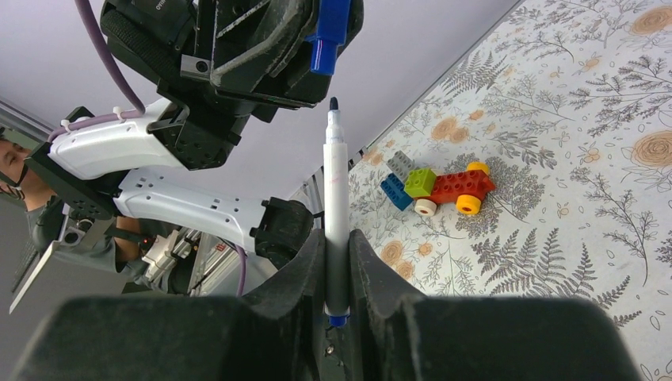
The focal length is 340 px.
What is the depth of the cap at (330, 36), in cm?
12.1
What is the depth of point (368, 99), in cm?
73.7
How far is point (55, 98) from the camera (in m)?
0.613
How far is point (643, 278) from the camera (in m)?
0.262
